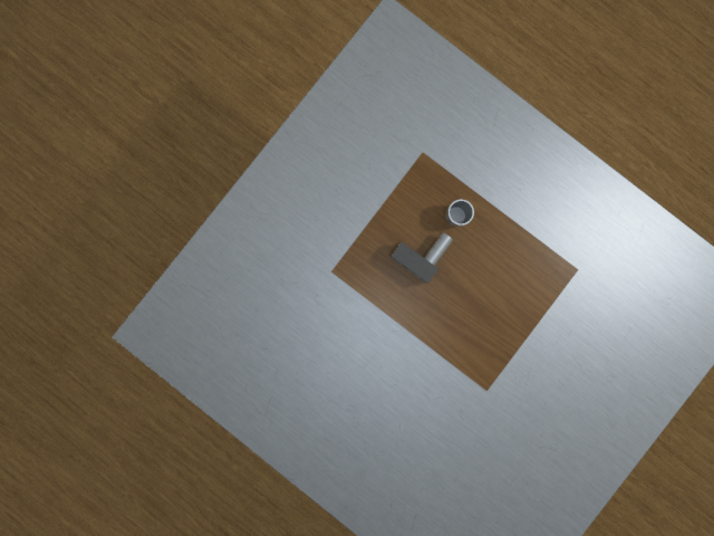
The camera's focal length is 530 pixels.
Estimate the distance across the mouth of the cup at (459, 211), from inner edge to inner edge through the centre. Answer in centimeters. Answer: 5
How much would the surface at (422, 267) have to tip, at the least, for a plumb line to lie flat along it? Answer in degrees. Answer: 90
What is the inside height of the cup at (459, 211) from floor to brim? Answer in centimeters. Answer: 6
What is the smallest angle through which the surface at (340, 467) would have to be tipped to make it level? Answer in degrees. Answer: 0
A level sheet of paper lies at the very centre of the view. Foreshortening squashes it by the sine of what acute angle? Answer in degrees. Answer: 88
